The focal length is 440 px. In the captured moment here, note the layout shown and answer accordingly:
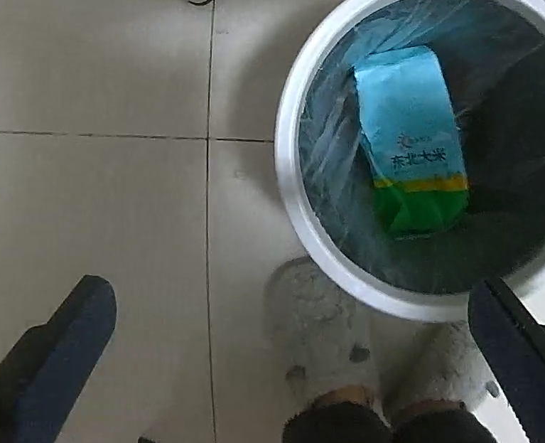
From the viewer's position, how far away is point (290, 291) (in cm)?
61.7

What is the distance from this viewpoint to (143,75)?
1.925ft

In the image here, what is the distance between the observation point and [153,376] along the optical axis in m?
0.696

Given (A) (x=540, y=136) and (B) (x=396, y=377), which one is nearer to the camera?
(A) (x=540, y=136)

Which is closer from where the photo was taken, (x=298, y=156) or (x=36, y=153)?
(x=298, y=156)

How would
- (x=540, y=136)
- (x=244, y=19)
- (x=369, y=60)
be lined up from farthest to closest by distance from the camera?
1. (x=244, y=19)
2. (x=369, y=60)
3. (x=540, y=136)

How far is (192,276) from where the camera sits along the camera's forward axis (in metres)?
0.646

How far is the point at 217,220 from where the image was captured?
622 millimetres

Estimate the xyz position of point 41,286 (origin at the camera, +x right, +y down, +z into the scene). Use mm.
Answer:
(-400, 124, 685)

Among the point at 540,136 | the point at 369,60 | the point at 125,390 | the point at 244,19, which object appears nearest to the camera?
the point at 540,136

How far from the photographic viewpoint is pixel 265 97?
0.573 meters

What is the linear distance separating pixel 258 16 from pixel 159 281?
0.413 meters

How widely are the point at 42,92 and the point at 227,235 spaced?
37.2cm

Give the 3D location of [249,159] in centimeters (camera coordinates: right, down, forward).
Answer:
(-3.1, -8.4, 59.7)

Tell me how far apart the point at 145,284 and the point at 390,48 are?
48.7 centimetres

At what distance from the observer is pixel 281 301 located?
0.624 metres

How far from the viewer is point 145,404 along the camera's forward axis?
2.337 ft

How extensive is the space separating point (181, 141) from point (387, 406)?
49.1cm

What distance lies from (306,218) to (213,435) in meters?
0.545

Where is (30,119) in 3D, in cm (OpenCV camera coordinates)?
(-39.7, -15.2, 62.2)

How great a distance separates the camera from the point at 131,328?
0.680 metres

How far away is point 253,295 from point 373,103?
34.0 centimetres
